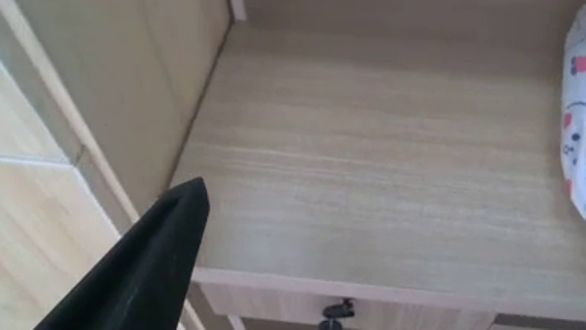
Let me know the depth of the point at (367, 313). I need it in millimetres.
Seen from the camera, the point at (367, 313) lies at a depth of 487 millimetres.
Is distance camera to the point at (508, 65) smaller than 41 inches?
yes
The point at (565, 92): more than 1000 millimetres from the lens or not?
no
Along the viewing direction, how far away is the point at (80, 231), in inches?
Relative to the camera, the point at (80, 231) sits at a depth of 17.0 inches.
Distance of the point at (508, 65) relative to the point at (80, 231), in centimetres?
The distance separating the point at (80, 231) and the point at (508, 65) is roughly 47.1 centimetres.
